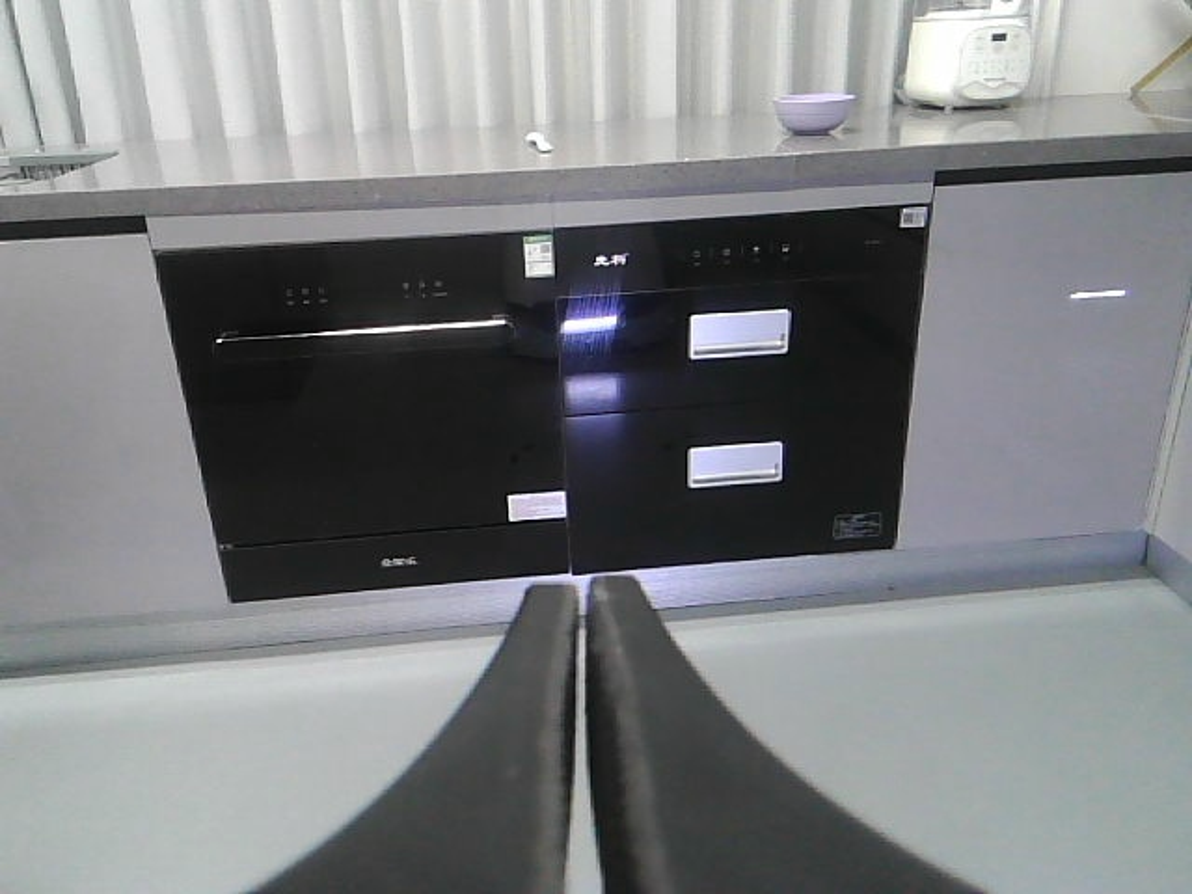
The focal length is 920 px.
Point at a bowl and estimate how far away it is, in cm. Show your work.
Location: (805, 112)
Edges: (775, 113), (848, 113)
Size in pixels = 848 - 775 = 73 px
Real size ≈ 11.6 cm
Depth = focal length × real size / size in pixels = 920 × 11.6 / 73 = 146.2 cm
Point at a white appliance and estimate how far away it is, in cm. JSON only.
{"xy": [971, 47], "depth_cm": 173.7}
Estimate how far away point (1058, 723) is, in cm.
140.7
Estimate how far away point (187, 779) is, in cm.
137.2
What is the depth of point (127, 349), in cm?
139.6
